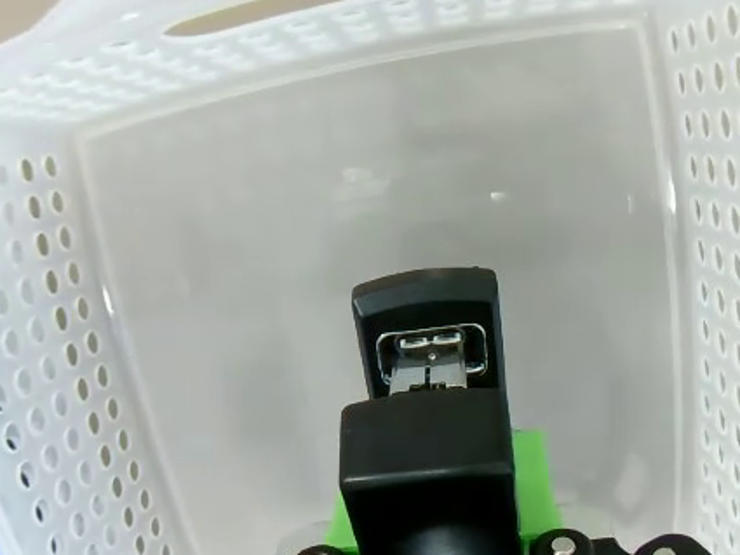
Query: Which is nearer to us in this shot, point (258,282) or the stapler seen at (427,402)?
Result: the stapler seen at (427,402)
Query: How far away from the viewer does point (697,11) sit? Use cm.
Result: 13.0 cm
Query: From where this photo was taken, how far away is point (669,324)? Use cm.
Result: 18.2 cm
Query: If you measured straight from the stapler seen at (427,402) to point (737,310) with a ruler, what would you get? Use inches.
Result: 3.9 in
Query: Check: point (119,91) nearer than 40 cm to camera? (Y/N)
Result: Y
